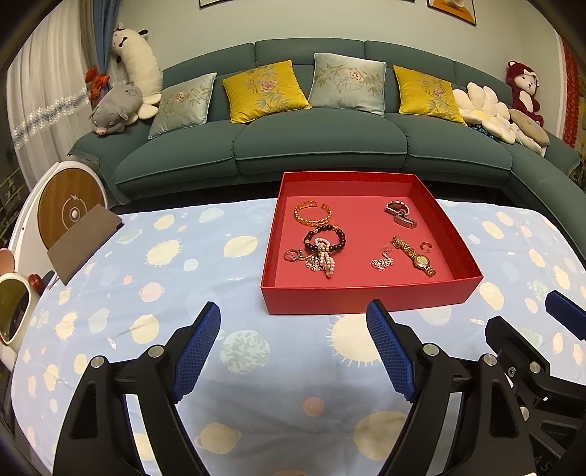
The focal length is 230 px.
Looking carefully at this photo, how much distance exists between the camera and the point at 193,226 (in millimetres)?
365

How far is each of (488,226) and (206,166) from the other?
3.129ft

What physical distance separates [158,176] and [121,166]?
294 mm

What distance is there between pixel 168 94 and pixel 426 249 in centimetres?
155.3

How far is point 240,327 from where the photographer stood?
227mm

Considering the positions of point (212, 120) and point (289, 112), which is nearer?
point (289, 112)

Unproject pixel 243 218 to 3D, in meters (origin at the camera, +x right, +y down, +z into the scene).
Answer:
(-0.085, -0.045, 0.368)

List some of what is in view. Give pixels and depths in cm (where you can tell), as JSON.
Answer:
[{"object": "green sofa", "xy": [314, 146], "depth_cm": 79.5}, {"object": "red tray", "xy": [366, 297]}]

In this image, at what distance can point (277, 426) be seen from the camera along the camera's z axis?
14.9 centimetres

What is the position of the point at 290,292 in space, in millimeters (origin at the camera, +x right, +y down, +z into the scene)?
(-3, 42, 203)

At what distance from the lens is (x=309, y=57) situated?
3.411 ft

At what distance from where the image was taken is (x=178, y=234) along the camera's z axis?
13.95 inches

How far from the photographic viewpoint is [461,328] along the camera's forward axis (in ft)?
0.63

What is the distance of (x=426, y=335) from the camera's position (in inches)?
7.73

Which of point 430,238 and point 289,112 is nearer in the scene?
point 430,238

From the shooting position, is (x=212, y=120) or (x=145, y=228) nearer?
(x=145, y=228)

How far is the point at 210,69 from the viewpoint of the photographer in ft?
3.54

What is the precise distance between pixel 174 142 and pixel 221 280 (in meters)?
0.95
